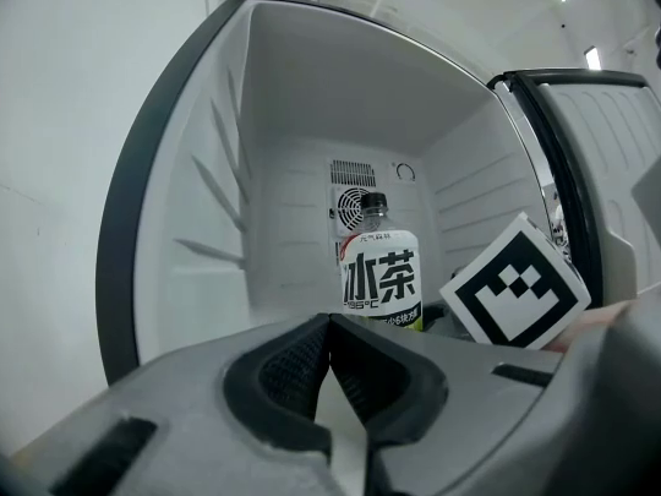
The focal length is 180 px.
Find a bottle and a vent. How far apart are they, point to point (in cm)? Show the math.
Bottle: at (380, 256), depth ≈ 15.8 cm
Vent: at (353, 174), depth ≈ 32.1 cm
Gap in the image plane ≈ 11.9 cm
Depth gap = 32.1 - 15.8 = 16.3 cm
Total distance = √(gap in the image plane² + depth gap²) = √(11.9² + 16.3²) = 20.2 cm
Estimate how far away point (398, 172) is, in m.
0.35
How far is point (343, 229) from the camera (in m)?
0.30
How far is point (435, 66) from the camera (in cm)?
18.0
